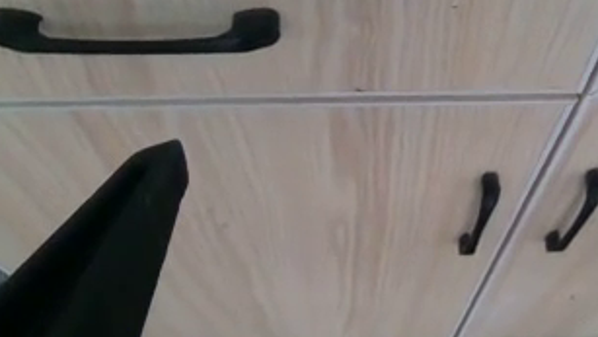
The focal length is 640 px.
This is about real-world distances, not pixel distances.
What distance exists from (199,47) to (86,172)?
170 mm

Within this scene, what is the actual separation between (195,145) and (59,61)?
0.298 ft

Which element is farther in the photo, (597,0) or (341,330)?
(341,330)

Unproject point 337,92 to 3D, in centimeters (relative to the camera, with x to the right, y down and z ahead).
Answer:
(2.2, -4.1, 34.4)

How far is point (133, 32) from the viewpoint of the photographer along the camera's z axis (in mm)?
313

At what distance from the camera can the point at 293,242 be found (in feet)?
1.714

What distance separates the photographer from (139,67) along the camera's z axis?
335 millimetres

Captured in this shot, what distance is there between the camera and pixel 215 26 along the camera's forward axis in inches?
12.02

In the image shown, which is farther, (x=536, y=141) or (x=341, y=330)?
(x=341, y=330)

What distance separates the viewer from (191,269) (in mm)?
579

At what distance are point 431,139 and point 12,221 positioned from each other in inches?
12.23

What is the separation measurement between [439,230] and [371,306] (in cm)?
19.8

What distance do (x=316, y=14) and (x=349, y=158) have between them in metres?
0.128

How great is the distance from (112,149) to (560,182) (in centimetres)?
28.9

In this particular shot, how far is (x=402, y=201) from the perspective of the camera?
45.4 cm

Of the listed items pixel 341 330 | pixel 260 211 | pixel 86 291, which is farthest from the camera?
pixel 341 330

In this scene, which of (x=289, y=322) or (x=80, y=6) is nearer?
(x=80, y=6)

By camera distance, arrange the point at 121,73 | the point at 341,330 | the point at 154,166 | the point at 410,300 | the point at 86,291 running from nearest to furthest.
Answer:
the point at 86,291 → the point at 154,166 → the point at 121,73 → the point at 410,300 → the point at 341,330

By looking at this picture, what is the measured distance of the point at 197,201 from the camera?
46.2cm

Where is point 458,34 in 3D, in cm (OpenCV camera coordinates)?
(7.6, -6.4, 30.0)

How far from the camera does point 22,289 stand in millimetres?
92

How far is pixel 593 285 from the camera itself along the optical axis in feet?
2.000

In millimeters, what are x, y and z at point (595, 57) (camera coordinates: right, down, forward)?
(149, -56, 308)
